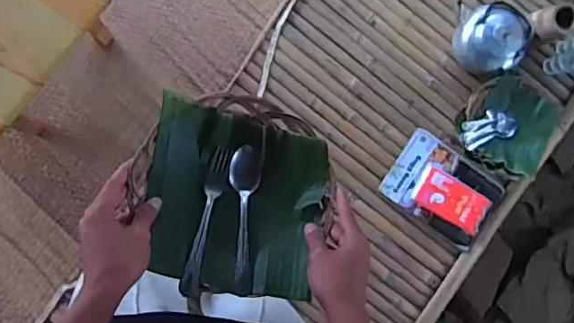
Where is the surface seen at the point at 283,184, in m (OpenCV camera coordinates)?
(-0.004, 0.030, 0.685)

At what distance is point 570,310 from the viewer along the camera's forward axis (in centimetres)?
199.2

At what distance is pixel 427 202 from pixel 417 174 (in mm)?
83

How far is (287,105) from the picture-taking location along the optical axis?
1.51m

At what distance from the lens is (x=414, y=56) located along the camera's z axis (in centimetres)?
158.7

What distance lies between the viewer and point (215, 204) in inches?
26.29

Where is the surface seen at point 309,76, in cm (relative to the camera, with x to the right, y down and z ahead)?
(6.2, -23.7, 152.2)

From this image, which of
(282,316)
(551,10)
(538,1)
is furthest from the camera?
(538,1)

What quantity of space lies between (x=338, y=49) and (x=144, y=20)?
0.54m

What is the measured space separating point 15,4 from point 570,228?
6.202ft

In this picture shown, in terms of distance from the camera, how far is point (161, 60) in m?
1.48

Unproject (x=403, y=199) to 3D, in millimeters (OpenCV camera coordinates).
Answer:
(328, 106, 1528)

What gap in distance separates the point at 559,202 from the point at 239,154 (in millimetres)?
1663

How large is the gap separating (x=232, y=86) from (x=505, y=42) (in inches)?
29.35

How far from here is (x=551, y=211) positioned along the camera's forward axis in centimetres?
196.5

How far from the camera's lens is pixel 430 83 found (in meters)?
1.58

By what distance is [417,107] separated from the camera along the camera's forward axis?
1575 millimetres

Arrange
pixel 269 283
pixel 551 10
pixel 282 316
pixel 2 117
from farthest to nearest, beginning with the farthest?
pixel 551 10 > pixel 2 117 > pixel 282 316 > pixel 269 283

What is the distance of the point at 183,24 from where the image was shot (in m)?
1.49

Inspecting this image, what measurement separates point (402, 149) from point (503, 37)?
1.318 ft

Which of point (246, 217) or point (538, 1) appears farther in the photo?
point (538, 1)

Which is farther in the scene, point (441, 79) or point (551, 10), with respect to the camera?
point (441, 79)

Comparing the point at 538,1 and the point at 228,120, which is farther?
the point at 538,1
